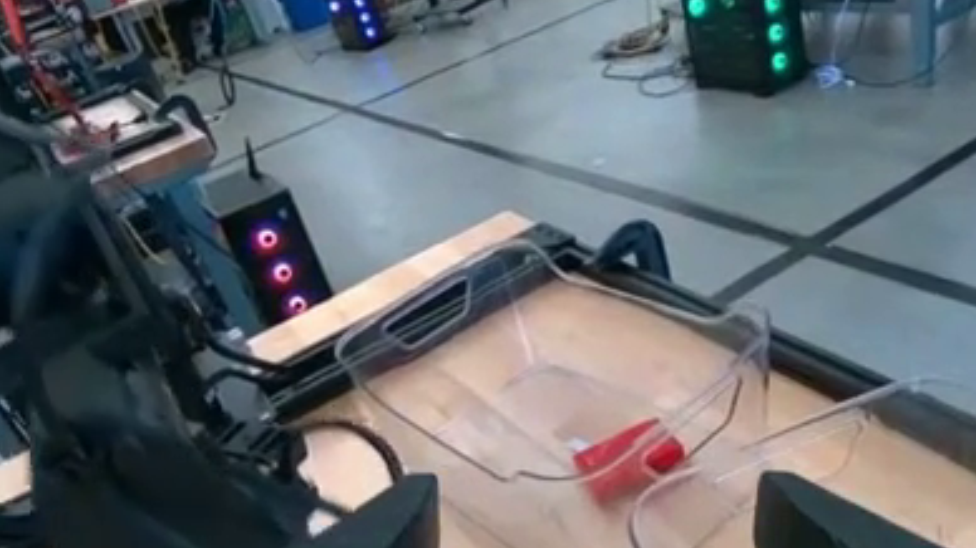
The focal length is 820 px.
Relative to the end effector, the red plug block falls on the right.
The gripper's remaining advance to be level with the red plug block is 368 millimeters.
